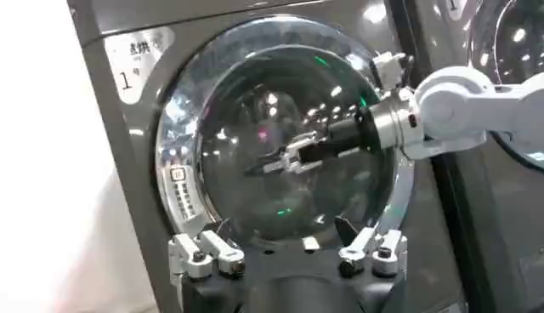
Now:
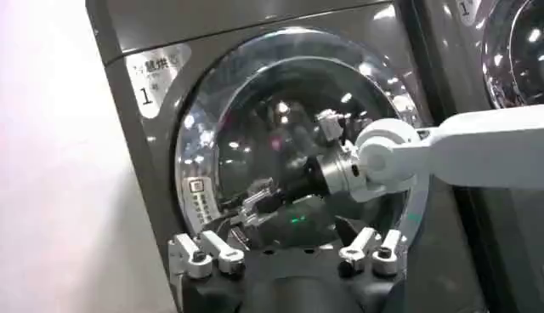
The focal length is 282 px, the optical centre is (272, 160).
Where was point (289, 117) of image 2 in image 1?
[277, 109]
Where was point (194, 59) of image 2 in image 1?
[177, 43]
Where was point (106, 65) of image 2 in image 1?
[83, 46]
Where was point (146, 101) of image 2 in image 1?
[126, 86]
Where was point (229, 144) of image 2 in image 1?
[215, 134]
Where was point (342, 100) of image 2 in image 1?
[332, 94]
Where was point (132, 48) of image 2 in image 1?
[111, 30]
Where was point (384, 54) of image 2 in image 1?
[373, 46]
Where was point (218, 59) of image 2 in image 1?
[203, 44]
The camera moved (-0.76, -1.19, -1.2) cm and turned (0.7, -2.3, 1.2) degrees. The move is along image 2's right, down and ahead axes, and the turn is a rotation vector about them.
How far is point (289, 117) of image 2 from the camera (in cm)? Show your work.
In image 1: (277, 109)
Lens distortion: small
Corrected for the turn = (277, 109) rotated by (-0.7, 2.3, -1.2) degrees = (287, 112)
Parallax in y = 112 - 117 = -5 px, too small to triangulate
Estimated depth ≈ 57.8 cm
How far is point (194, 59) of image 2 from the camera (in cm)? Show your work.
In image 1: (177, 43)
Lens distortion: small
Corrected for the turn = (177, 43) rotated by (-0.7, 2.3, -1.2) degrees = (188, 50)
Parallax in y = 50 - 59 = -9 px, too small to triangulate
Estimated depth ≈ 53.8 cm
